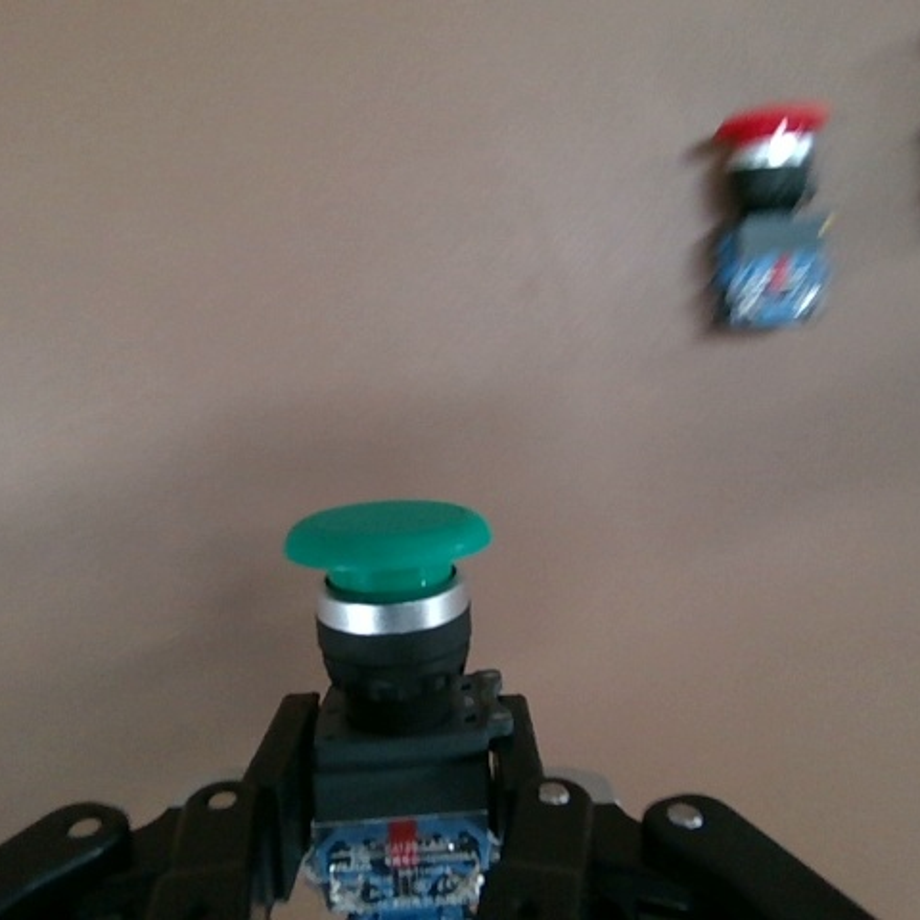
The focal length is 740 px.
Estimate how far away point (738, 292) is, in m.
0.28
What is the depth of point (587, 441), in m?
0.31
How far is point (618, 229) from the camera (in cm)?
29.7
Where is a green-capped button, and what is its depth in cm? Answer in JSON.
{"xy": [382, 551], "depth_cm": 13.2}
